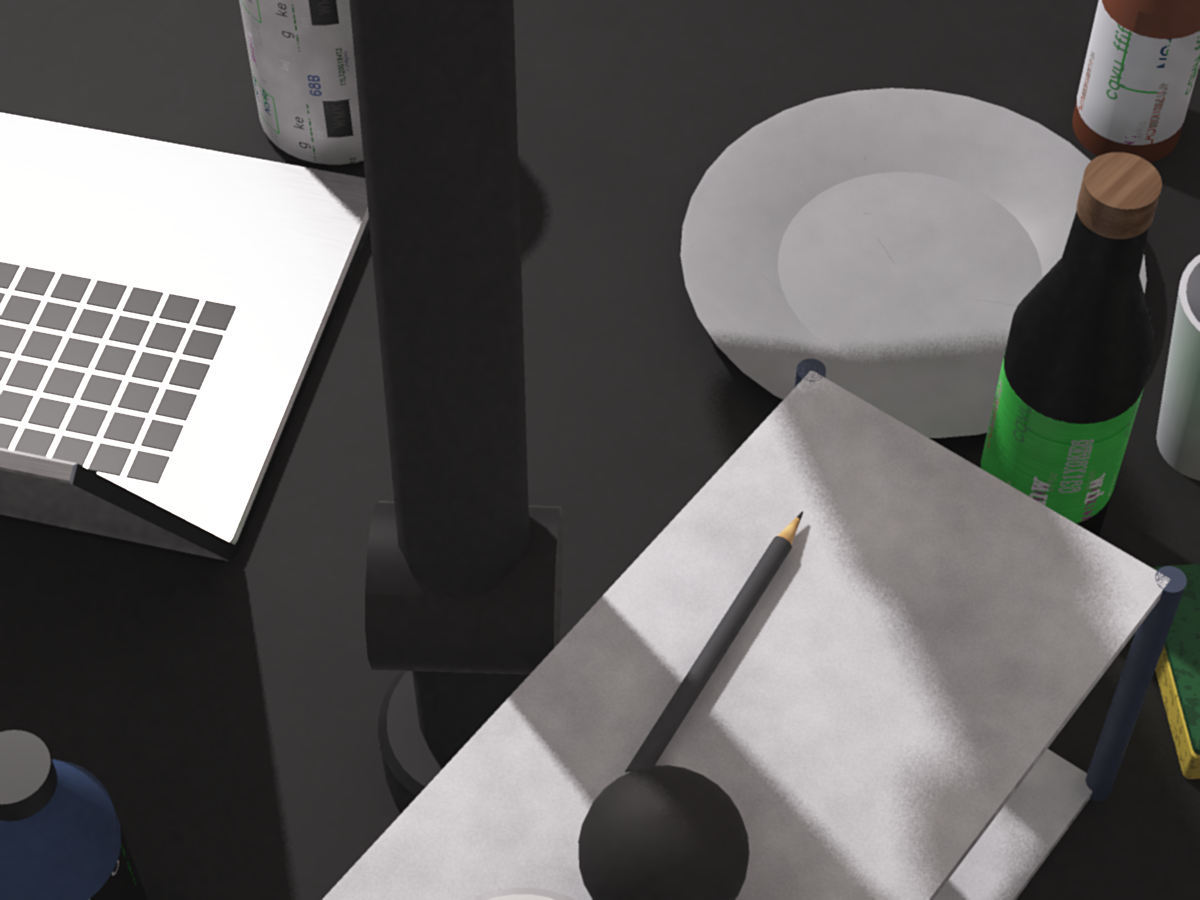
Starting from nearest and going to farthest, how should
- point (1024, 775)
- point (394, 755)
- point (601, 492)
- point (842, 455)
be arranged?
point (1024, 775) < point (842, 455) < point (394, 755) < point (601, 492)

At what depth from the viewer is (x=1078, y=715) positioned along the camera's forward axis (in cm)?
101.6

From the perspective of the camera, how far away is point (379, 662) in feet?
2.894

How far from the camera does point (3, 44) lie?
1270 mm

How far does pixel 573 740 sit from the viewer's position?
823mm

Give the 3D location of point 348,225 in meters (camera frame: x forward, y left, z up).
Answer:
(1.174, 0.128, 0.114)

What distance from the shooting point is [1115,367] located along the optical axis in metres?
0.944

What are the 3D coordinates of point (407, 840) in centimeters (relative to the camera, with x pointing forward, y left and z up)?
(80.0, 6.7, -13.5)

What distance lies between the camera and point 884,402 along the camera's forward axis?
1.105 metres

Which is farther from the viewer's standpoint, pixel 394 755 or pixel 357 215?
pixel 357 215

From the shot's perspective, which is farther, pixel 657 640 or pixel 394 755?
pixel 394 755

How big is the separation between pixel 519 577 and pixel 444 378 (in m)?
0.111

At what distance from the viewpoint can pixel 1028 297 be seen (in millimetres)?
962

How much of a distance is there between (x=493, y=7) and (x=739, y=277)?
480mm

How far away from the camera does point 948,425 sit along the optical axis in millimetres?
1093

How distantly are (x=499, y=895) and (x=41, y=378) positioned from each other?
1.781 feet

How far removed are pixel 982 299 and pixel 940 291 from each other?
2.1 cm
